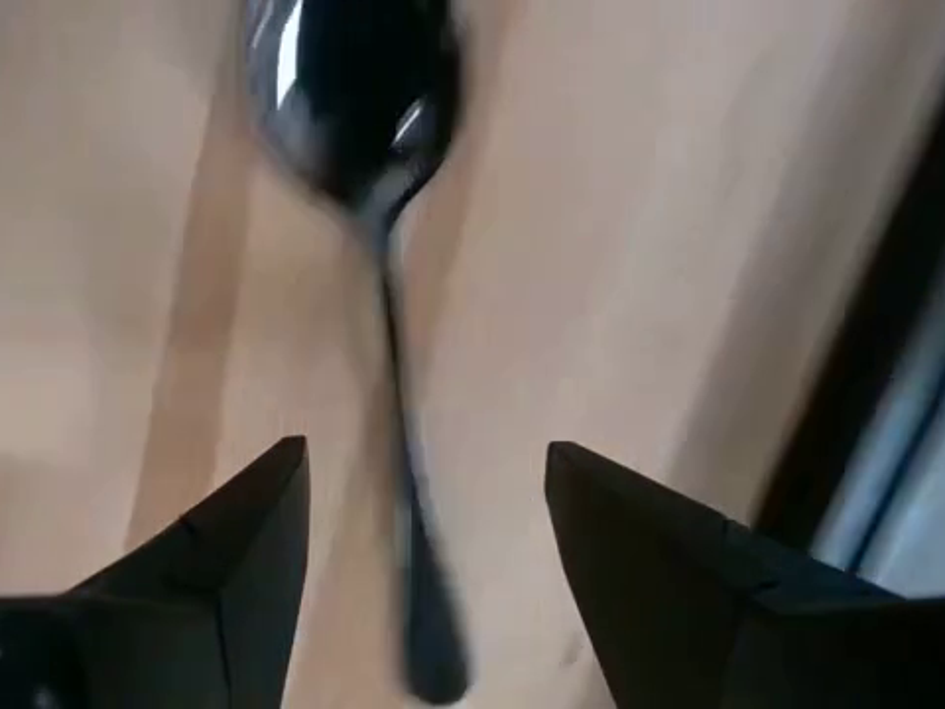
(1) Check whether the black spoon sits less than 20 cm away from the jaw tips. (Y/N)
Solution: Y
